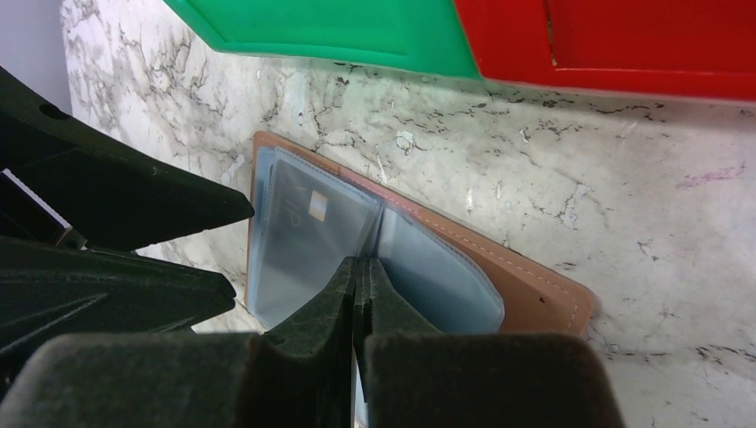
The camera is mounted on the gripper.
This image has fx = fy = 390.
> Side offset from my fingertips to the red bin at (623, 45)?
Right: 4.2 centimetres
